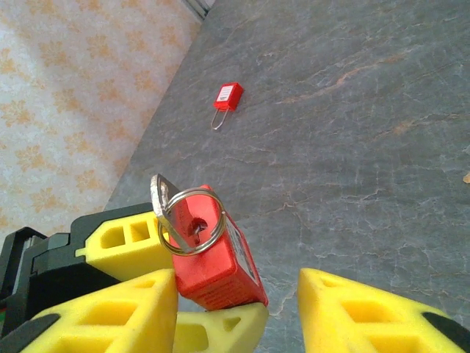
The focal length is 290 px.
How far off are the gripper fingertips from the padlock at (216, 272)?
9mm
